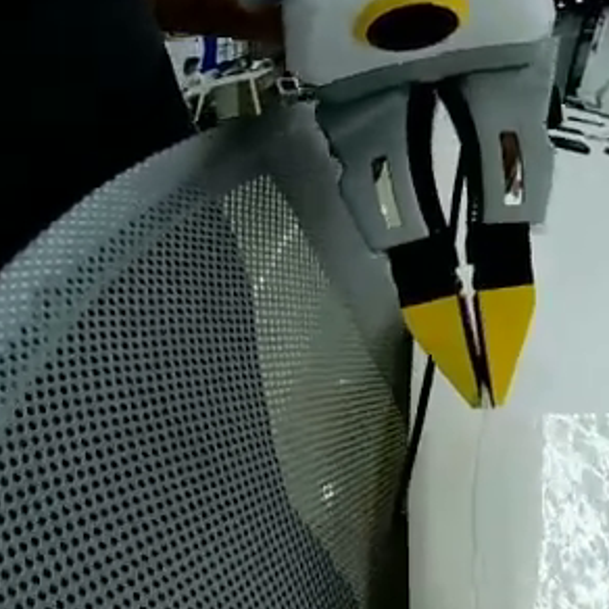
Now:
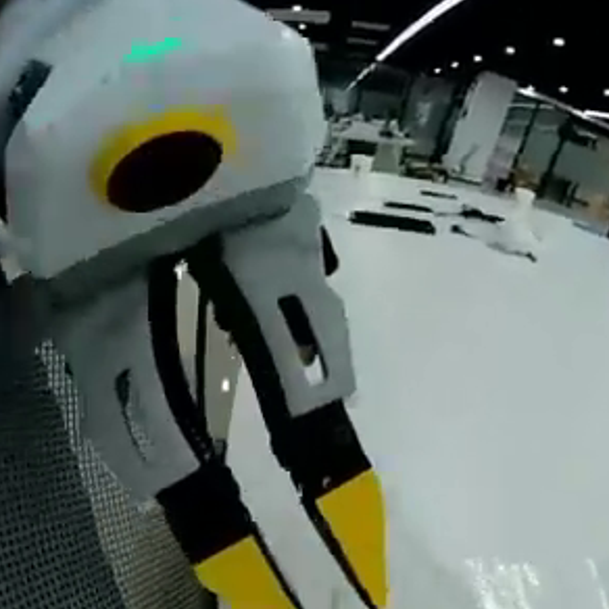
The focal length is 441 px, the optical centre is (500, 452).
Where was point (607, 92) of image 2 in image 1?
out of view
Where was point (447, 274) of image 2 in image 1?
[607, 189]
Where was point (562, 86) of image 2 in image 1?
out of view
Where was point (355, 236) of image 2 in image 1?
hidden
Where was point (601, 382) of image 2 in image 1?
out of view
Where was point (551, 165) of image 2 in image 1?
out of view
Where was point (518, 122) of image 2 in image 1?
out of view
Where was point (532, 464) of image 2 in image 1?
out of view
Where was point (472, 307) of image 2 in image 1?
out of view
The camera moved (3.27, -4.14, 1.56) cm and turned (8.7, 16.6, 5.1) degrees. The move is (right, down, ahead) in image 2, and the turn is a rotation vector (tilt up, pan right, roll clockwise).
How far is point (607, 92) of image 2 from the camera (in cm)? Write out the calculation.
In image 1: out of view, so can't triangulate
Depth ≈ 402.0 cm
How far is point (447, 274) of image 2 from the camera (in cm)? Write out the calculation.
In image 1: (607, 189)
Lens distortion: too large to triangulate
Depth ≈ 60.3 cm
